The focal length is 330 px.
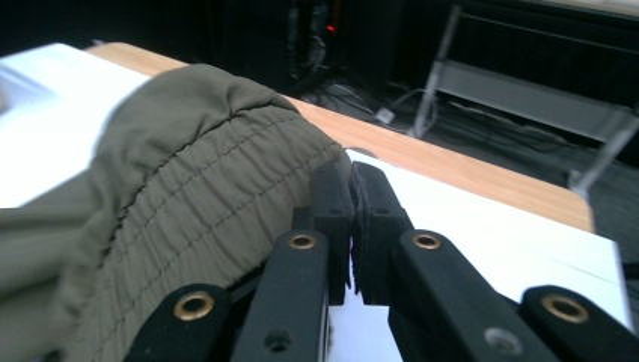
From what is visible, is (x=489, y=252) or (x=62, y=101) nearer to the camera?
(x=489, y=252)

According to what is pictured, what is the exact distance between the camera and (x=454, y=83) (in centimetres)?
150.7

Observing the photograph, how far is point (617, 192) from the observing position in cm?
155.3

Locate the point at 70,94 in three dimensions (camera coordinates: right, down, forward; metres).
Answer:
(-0.325, -0.113, 0.425)

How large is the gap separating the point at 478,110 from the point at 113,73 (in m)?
1.820

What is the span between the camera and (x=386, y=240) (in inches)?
3.12

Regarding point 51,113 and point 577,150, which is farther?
point 577,150

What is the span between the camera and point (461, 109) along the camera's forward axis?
1.886 meters

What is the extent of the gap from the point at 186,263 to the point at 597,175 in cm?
175.2

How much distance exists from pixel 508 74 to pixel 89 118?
1540 millimetres

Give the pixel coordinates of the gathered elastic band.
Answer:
[189, 174]

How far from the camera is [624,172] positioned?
168.0 cm

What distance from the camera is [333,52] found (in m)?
1.955

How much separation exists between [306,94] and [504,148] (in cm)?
107.7

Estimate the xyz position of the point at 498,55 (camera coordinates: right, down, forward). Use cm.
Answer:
(75.7, -53.1, 137.5)

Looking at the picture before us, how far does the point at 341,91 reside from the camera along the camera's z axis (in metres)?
1.956

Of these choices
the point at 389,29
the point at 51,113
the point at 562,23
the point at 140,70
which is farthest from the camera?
the point at 389,29

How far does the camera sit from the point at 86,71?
47.7 centimetres
